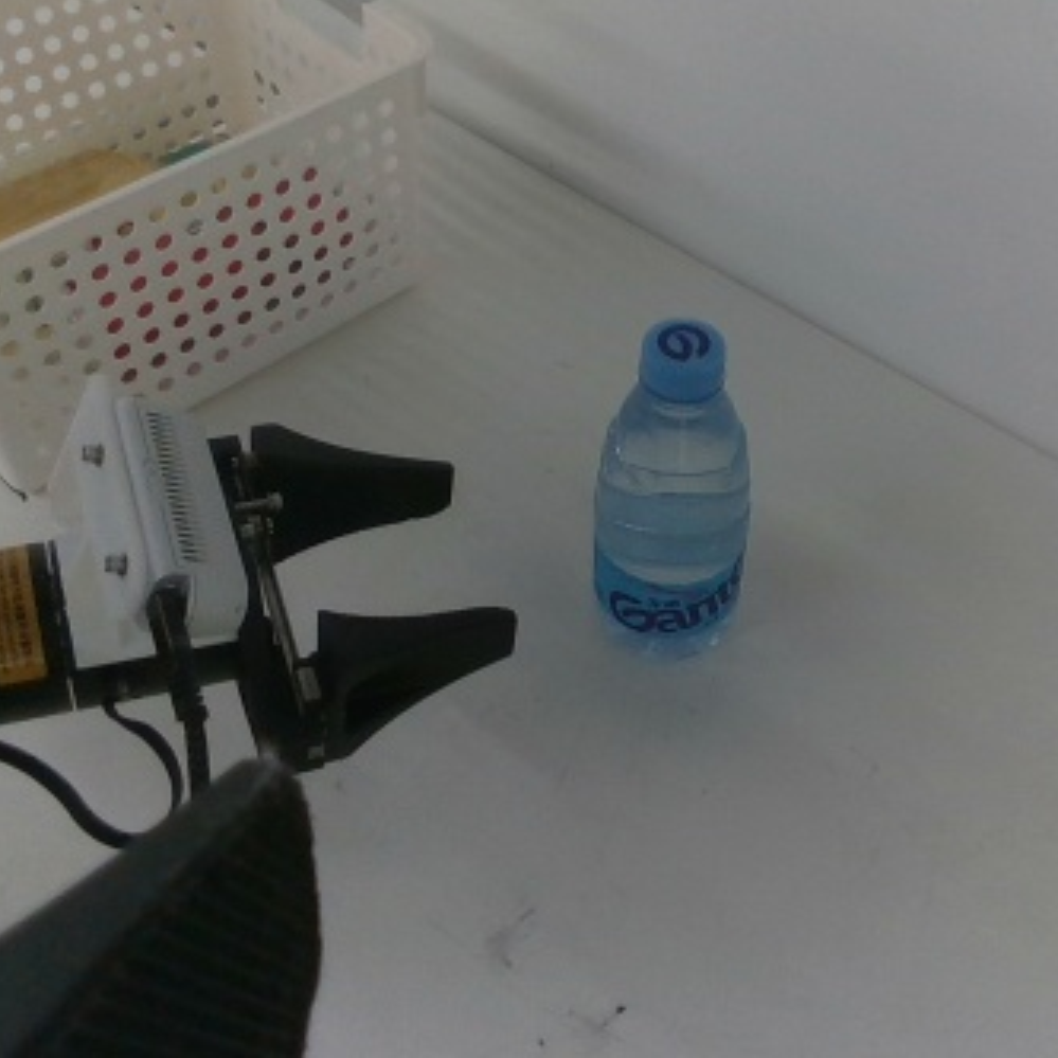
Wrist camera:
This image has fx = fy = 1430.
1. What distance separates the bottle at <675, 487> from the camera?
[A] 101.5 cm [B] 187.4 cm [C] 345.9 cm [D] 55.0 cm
D
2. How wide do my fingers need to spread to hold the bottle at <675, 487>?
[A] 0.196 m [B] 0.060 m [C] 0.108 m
B
